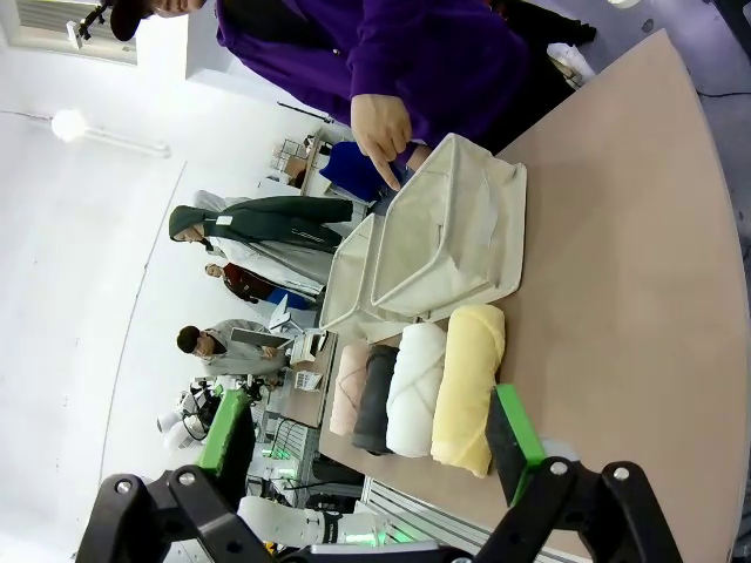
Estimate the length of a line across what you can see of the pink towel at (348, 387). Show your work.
Physical span ≈ 23.5 cm
Edges: (338, 434), (359, 340)
Span in pixels = √((359 − 338)² + (434 − 340)²) = 96 px
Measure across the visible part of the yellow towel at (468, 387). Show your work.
Physical span ≈ 21.0 cm
Edges: (459, 466), (478, 306)
Span in pixels = √((478 − 459)² + (466 − 306)²) = 161 px
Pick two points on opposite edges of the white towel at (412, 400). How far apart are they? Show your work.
Physical span ≈ 21.3 cm
Edges: (404, 455), (425, 323)
Span in pixels = √((425 − 404)² + (455 − 323)²) = 134 px
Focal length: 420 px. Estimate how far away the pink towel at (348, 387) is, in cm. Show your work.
Depth = focal length × physical span / span in pixels = 420 × 23.5 / 96 = 102.8 cm
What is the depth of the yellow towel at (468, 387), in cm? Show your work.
Depth = focal length × physical span / span in pixels = 420 × 21.0 / 161 = 54.8 cm
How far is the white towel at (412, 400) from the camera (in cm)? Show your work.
Depth = focal length × physical span / span in pixels = 420 × 21.3 / 134 = 66.8 cm
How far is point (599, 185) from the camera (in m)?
0.466
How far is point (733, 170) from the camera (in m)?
0.949
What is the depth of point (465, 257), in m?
0.548
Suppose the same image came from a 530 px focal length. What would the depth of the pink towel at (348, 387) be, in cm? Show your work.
Depth = focal length × physical span / span in pixels = 530 × 23.5 / 96 = 129.7 cm
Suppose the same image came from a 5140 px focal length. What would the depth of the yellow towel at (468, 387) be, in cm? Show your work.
Depth = focal length × physical span / span in pixels = 5140 × 21.0 / 161 = 670.4 cm
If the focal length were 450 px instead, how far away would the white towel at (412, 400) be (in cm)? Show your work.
Depth = focal length × physical span / span in pixels = 450 × 21.3 / 134 = 71.5 cm
